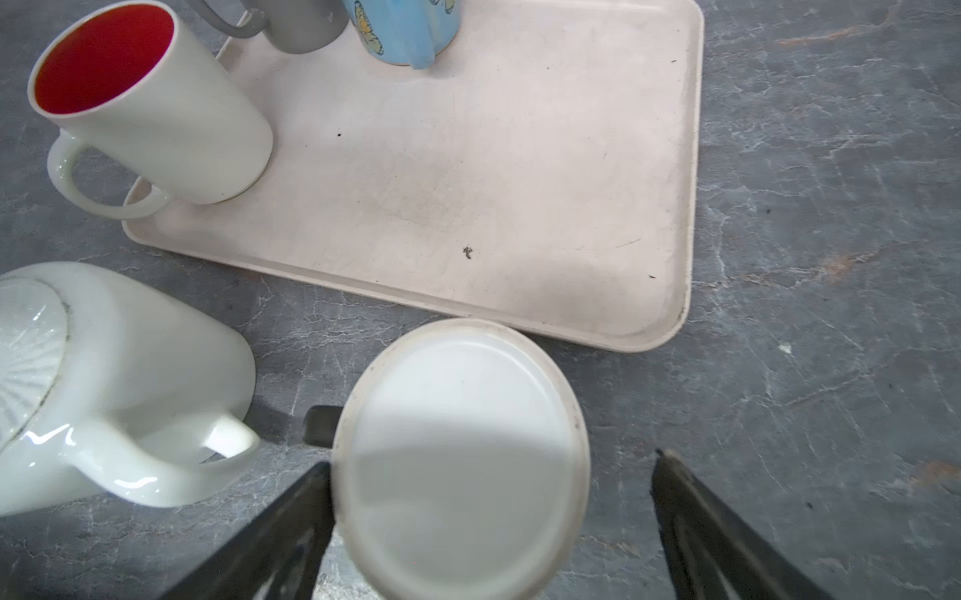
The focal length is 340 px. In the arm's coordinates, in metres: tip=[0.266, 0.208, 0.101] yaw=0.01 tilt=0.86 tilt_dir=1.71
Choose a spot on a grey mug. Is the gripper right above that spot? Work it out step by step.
Grey mug: at (302, 26)
Where the gripper would land: (489, 481)
Offset right in the image ≈ -0.162 m
Offset up in the image ≈ 0.301 m
Image right, in the arm's axes = (cos(yaw), sin(yaw)) = (cos(0.01), sin(0.01)) = (1.000, 0.010)
Image up, in the arm's axes = (-sin(yaw), cos(yaw)) = (-0.010, 1.000)
Move = offset right × image right + offset up × image up = -0.162 × (1.000, 0.010) + 0.301 × (-0.010, 1.000) = (-0.165, 0.299) m
Goal = tip + move = (0.266, 0.208) + (-0.165, 0.299) = (0.101, 0.507) m
Length of the move = √((-0.165)² + 0.299²) = 0.342 m
Lined up (within 0.02 m)? 0.342 ≥ 0.02, so no
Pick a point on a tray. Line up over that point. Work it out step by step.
Tray: at (482, 186)
Where the gripper would land: (489, 481)
Offset right in the image ≈ -0.017 m
Offset up in the image ≈ 0.158 m
Image right, in the arm's axes = (cos(yaw), sin(yaw)) = (cos(0.01), sin(0.01)) = (1.000, 0.010)
Image up, in the arm's axes = (-sin(yaw), cos(yaw)) = (-0.010, 1.000)
Move = offset right × image right + offset up × image up = -0.017 × (1.000, 0.010) + 0.158 × (-0.010, 1.000) = (-0.019, 0.158) m
Goal = tip + move = (0.266, 0.208) + (-0.019, 0.158) = (0.247, 0.366) m
Length of the move = √((-0.019)² + 0.158²) = 0.159 m
Already lined up (within 0.02 m)? 0.159 ≥ 0.02, so no
